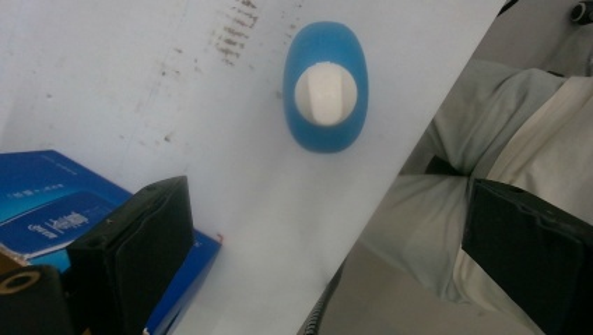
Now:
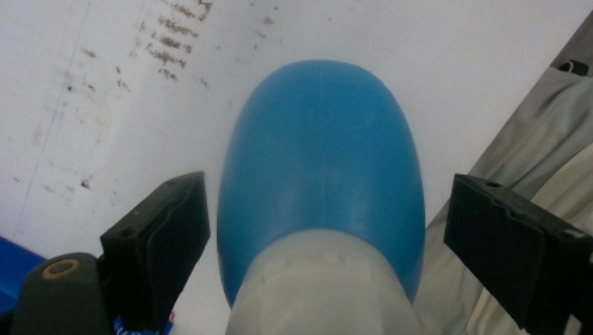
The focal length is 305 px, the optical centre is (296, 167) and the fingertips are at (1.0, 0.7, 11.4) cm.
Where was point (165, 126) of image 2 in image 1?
[224, 97]
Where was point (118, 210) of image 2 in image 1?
[188, 156]
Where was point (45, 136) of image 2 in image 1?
[144, 106]
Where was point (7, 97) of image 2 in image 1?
[123, 81]
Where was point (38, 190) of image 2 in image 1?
[135, 144]
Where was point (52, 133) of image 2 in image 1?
[149, 104]
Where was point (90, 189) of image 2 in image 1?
[170, 142]
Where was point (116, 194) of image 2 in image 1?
[188, 145]
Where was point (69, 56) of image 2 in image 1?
[165, 53]
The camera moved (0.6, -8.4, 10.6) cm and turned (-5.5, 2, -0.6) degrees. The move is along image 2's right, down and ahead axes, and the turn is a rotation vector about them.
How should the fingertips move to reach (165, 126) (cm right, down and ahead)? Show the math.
Match in image 1: (224, 97)
Lens distortion: small
With the camera's turn undone = (224, 97) rotated by (5.5, -2, 0.6) degrees = (211, 64)
Parallax in y = 64 − 126 = -62 px
Pixels from centre = 64 − 167 = -103 px
Depth = (focal length × move down − pixels from centre × move ahead) ÷ parallax = (305 × (-8.4) − (-103) × 10.6) ÷ (-62) = (-2562 − (-1091.8)) ÷ (-62) = -1470.2 ÷ (-62) = 23.7 cm
Right of the camera ≈ -10.3 cm
Down from the camera ≈ -3.3 cm
From the fingertips = (right, down, depth) − fingertips = (-10.3, -3.3, 23.7) − (1.0, 0.7, 11.4) = (-11.3, -4.0, 12.3) cm
Between the fingers? no
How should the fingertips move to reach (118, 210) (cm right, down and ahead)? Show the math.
Match in image 1: (188, 156)
Lens distortion: small
With the camera's turn undone = (188, 156) rotated by (5.5, -2, 0.6) degrees = (175, 125)
Parallax in y = 125 − 210 = -85 px
Pixels from centre = 125 − 167 = -42 px
Depth = (focal length × move down − pixels from centre × move ahead) ÷ parallax = (305 × (-8.4) − (-42) × 10.6) ÷ (-85) = (-2562 − (-445.2)) ÷ (-85) = -2116.8 ÷ (-85) = 24.9 cm
Right of the camera ≈ -14.7 cm
Down from the camera ≈ 3.5 cm
From the fingertips = (right, down, depth) − fingertips = (-14.7, 3.5, 24.9) − (1.0, 0.7, 11.4) = (-15.7, 2.8, 13.5) cm
Between the fingers? no
